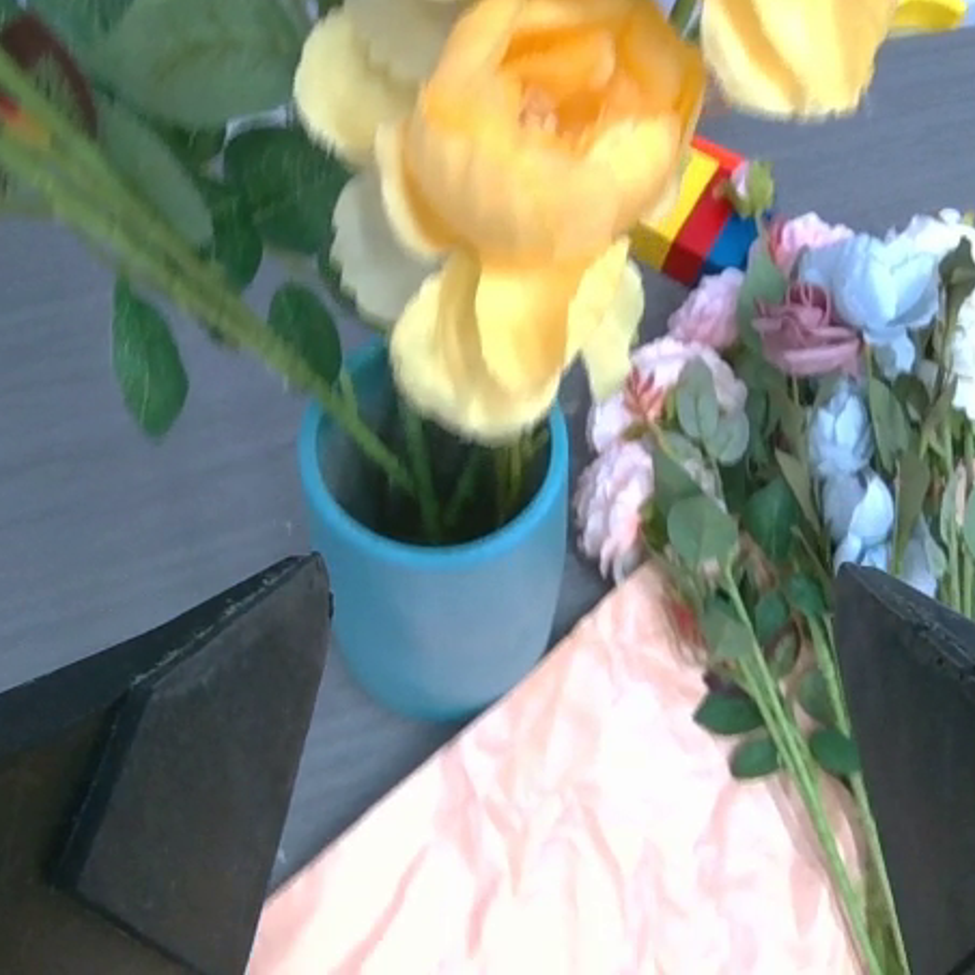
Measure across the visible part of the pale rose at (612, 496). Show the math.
Real size ≈ 5.9 cm
Edges: (602, 571), (620, 446)
Apparent size = √((620 - 602)² + (571 - 446)²) = 126 px
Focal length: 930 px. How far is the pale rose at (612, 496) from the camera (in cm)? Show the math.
Depth = focal length · real size / apparent size = 930 · 5.9 / 126 = 43.5 cm
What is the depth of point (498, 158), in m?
0.11
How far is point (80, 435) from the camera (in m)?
0.44
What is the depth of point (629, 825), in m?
0.42
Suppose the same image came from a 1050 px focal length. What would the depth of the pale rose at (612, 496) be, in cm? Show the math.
Depth = focal length · real size / apparent size = 1050 · 5.9 / 126 = 49.2 cm
